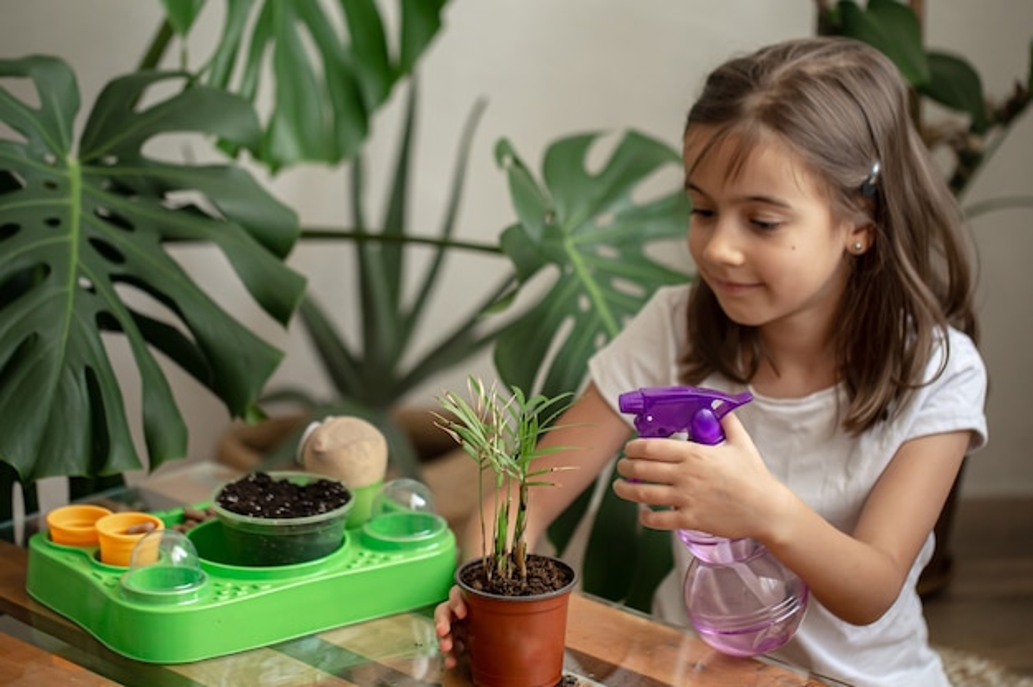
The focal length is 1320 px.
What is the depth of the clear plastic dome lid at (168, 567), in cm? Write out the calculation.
Edges: (120, 580), (206, 580)
Actual size ≈ 7.7 cm
Size in the image = 206 − 120 = 86 px
Depth = focal length × actual size / size in the image = 1320 × 7.7 / 86 = 118.2 cm
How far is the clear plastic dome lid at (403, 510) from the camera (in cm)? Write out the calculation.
Edges: (359, 529), (447, 528)
Actual size ≈ 8.9 cm
Size in the image = √((447 − 359)² + (529 − 528)²) = 88 px
Depth = focal length × actual size / size in the image = 1320 × 8.9 / 88 = 133.5 cm
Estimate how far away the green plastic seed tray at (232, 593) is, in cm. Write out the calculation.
Edges: (26, 593), (455, 566)
Actual size ≈ 39.4 cm
Size in the image = √((455 − 26)² + (593 − 566)²) = 430 px
Depth = focal length × actual size / size in the image = 1320 × 39.4 / 430 = 120.9 cm
